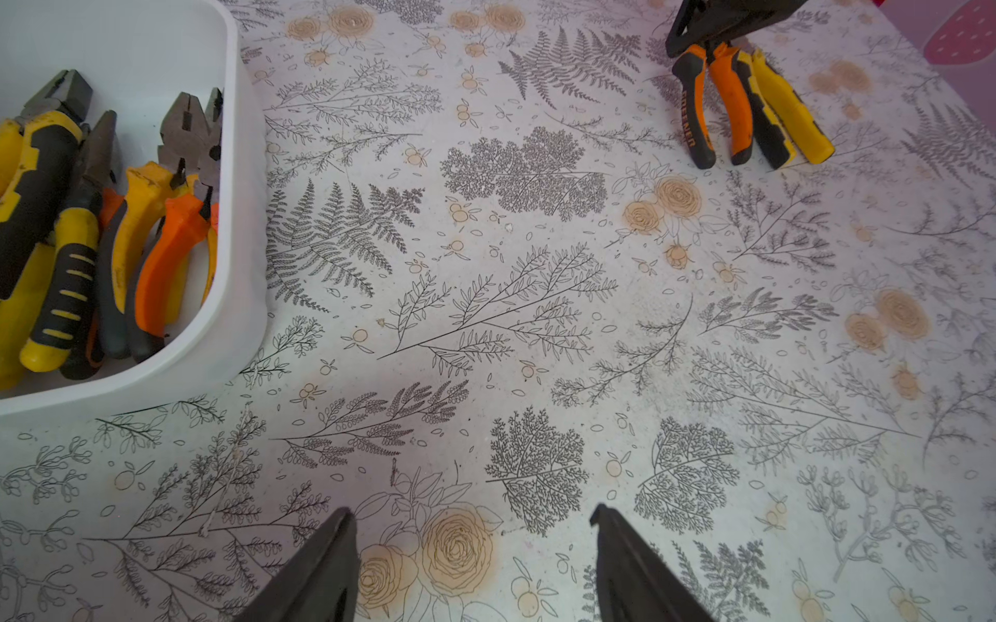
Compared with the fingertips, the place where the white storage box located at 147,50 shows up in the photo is higher.
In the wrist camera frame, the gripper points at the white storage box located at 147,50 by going up.
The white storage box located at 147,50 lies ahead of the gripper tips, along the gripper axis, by 22.6 cm.
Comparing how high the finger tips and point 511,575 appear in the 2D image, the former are higher.
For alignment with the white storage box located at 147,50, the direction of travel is left.
